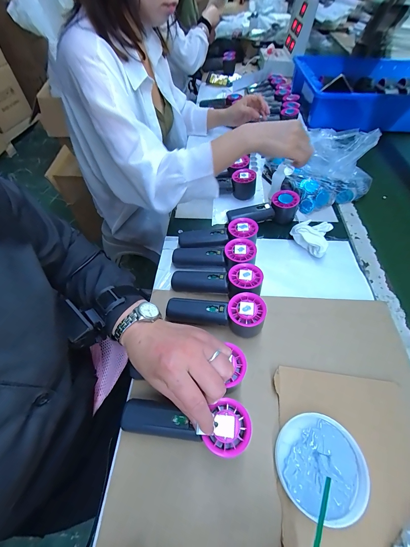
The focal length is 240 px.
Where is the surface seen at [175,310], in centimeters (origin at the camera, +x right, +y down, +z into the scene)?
(-4.7, 6.0, 38.4)

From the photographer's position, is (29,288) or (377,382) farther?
(377,382)

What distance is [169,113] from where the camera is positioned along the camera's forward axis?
66.1 centimetres

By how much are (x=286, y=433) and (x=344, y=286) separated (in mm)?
275

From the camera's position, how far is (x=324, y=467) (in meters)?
0.28

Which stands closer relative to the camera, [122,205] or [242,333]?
[242,333]

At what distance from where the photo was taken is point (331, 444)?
29.3 cm

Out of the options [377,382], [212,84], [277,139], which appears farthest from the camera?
[212,84]

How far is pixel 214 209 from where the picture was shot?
576mm

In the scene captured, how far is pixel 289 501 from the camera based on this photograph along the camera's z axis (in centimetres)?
26.7

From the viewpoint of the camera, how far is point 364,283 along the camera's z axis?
1.454ft

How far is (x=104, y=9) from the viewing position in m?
0.43

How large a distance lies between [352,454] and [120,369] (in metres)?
0.36

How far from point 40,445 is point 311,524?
0.930 feet

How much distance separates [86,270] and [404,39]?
1729 mm

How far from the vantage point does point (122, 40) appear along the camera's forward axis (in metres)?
0.47

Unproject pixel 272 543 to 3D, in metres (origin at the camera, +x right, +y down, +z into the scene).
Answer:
(0.071, 0.285, 0.250)

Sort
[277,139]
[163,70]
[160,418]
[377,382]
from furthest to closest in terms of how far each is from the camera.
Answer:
[163,70] > [277,139] > [377,382] > [160,418]

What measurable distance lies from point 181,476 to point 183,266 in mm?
311

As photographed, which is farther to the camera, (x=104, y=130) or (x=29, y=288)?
(x=104, y=130)

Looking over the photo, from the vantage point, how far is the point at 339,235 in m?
0.52

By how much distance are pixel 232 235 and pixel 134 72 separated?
40.6 cm

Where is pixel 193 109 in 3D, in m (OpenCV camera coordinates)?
(-0.037, -0.533, 0.767)
